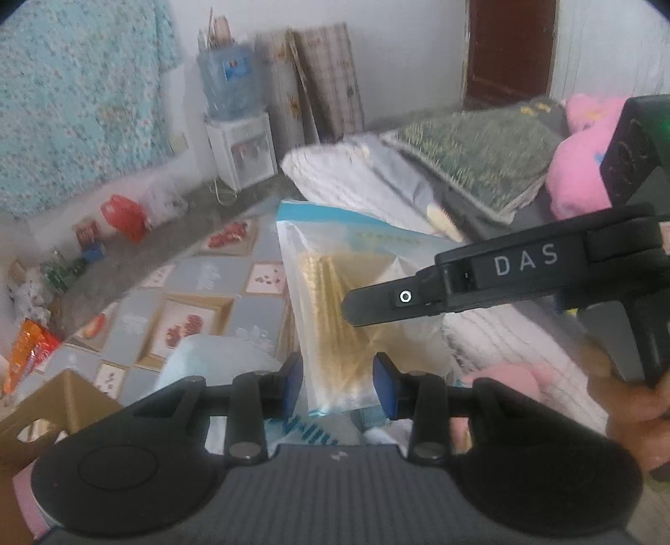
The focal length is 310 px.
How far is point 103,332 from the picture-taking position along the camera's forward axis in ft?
1.219

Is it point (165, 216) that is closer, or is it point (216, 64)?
point (216, 64)

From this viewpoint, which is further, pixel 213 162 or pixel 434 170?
pixel 213 162

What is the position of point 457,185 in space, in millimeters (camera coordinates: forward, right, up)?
(443, 182, 156)

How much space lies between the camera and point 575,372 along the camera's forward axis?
0.769 feet

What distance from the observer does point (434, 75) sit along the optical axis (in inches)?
73.20

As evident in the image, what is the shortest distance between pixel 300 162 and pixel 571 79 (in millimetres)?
2196

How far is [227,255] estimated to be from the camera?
0.460 m

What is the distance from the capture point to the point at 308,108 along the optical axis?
4.837 ft

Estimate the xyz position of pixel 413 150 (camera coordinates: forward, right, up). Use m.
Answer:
(0.495, 0.130, 0.235)

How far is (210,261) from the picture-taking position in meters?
0.455

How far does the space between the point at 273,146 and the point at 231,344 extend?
1.485 meters

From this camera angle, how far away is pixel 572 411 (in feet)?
0.742

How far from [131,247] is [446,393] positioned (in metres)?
1.598

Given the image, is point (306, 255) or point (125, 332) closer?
point (306, 255)

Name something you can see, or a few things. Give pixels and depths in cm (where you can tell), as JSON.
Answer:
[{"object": "pale blue soft bag", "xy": [210, 368], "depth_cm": 21.1}, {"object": "cardboard box", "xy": [50, 411]}, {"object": "water dispenser", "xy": [239, 139]}, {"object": "pink plush", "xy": [586, 167], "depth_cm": 36.8}, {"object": "green cushion", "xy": [473, 163], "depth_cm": 46.6}]

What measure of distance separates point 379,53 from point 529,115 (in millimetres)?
1396

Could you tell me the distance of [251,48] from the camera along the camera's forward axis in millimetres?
1104
